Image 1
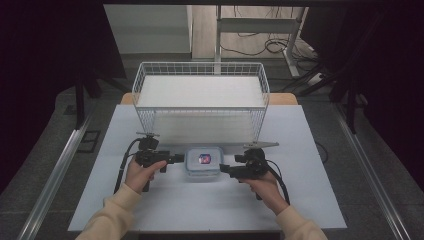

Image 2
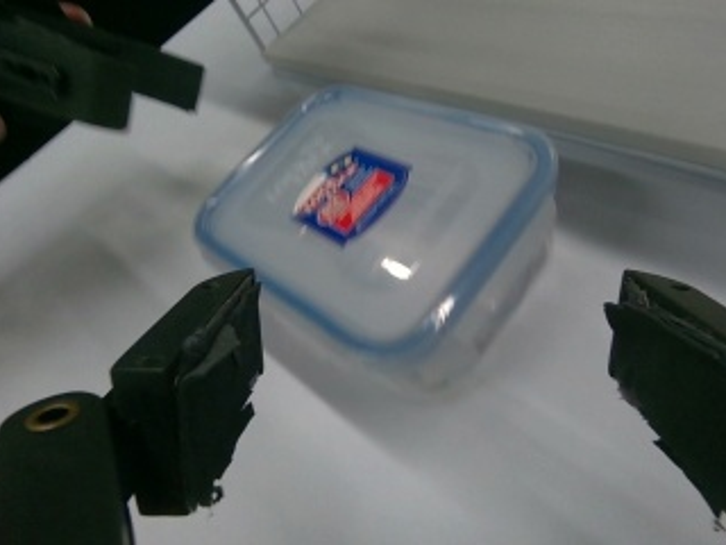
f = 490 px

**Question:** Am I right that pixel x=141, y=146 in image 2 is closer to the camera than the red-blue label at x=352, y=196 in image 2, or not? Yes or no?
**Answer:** No.

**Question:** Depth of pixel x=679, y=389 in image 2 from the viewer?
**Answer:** 3 inches.

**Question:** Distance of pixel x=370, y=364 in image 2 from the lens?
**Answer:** 6 inches.

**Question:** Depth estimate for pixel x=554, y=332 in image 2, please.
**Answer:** 7 inches.

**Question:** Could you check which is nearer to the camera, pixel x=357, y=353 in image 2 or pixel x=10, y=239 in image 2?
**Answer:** Pixel x=357, y=353 in image 2.

